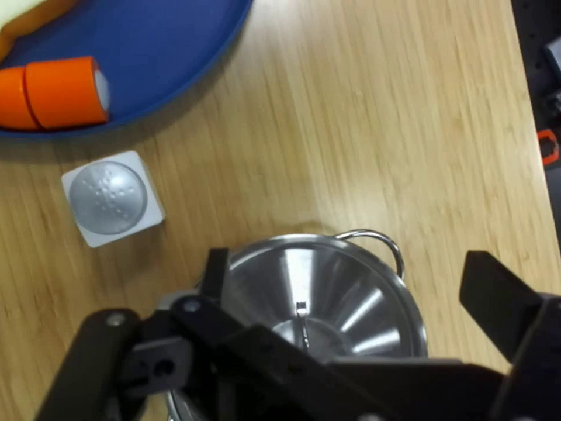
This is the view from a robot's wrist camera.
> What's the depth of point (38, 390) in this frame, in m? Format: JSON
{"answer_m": 0.239}
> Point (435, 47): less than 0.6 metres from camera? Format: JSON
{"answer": true}
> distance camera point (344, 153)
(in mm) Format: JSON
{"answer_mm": 262}
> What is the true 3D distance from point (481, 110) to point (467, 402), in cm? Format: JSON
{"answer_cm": 23.4}
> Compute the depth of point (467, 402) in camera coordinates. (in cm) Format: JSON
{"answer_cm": 8.5}
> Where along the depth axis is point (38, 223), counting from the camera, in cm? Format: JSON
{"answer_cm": 23.6}
